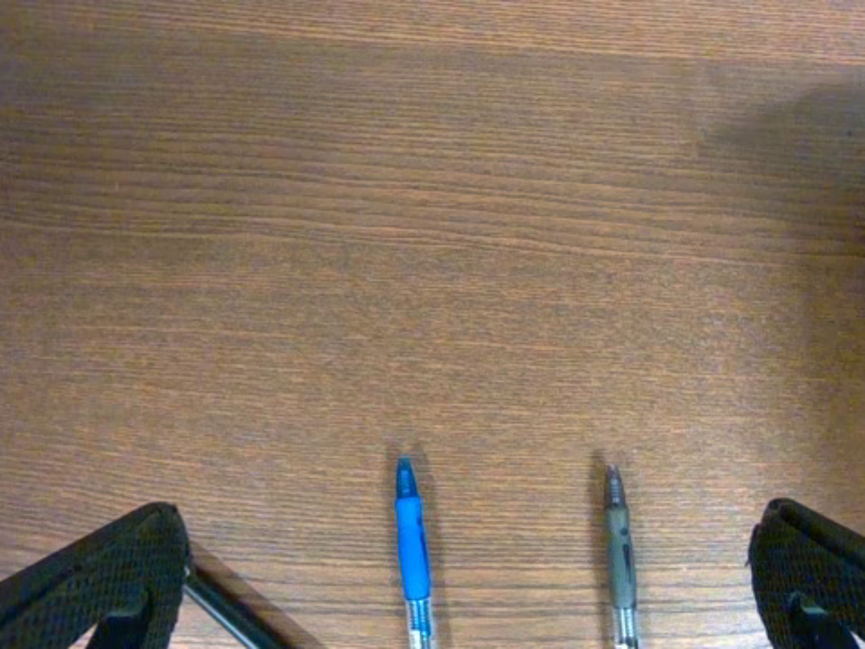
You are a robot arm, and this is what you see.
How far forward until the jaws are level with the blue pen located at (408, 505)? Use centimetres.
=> around 11.7cm
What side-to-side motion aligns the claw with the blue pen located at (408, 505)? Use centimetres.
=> left: 3.0cm
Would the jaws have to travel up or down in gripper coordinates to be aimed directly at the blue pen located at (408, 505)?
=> down
